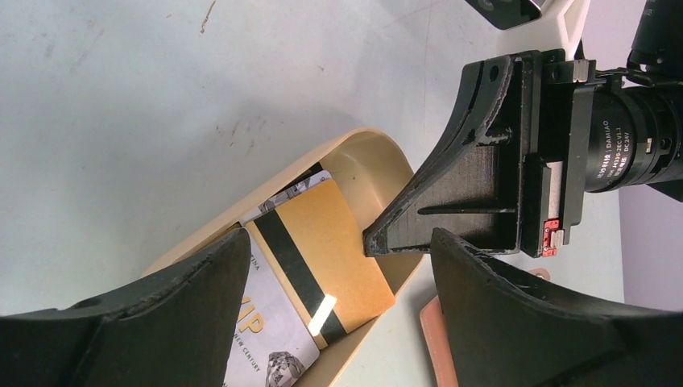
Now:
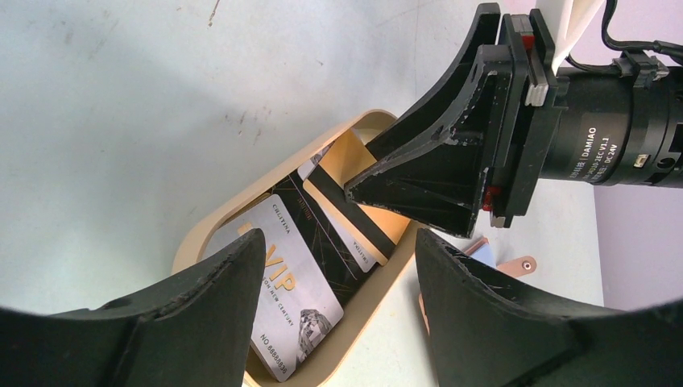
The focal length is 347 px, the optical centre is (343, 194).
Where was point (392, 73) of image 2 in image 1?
[399, 77]
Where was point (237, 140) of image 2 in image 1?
[228, 152]
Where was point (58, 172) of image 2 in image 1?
[35, 190]
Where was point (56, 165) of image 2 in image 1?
[34, 183]
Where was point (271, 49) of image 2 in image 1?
[267, 55]
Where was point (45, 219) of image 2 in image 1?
[21, 240]
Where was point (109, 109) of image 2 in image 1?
[91, 123]
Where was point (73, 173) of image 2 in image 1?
[52, 191]
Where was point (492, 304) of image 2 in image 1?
on the gripper
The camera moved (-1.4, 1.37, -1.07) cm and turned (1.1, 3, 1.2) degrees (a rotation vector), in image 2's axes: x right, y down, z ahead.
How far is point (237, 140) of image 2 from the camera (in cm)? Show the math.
In image 1: (228, 152)
Lens distortion: small
With the camera's turn undone = (228, 152) rotated by (-1.1, -3, -1.2) degrees = (207, 161)
Parallax in x = 207 − 237 = -30 px
Pixels from centre = 207 − 343 = -136 px
Depth = (focal length × move right − pixels from centre × move ahead) / parallax = (347 × (-1.4) − (-136) × (-1.07)) / (-30) = (-485.8 − 145.52) / (-30) = -631.32 / (-30) = 21.0 cm
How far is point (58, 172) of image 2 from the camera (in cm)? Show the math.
In image 1: (35, 190)
Lens distortion: small
With the camera's turn undone = (35, 190) rotated by (-1.1, -3, -1.2) degrees = (1, 204)
Parallax in x = 1 − 58 = -57 px
Pixels from centre = 1 − 343 = -342 px
Depth = (focal length × move right − pixels from centre × move ahead) / parallax = (347 × (-1.4) − (-342) × (-1.07)) / (-57) = (-485.8 − 365.94) / (-57) = -851.74 / (-57) = 14.9 cm
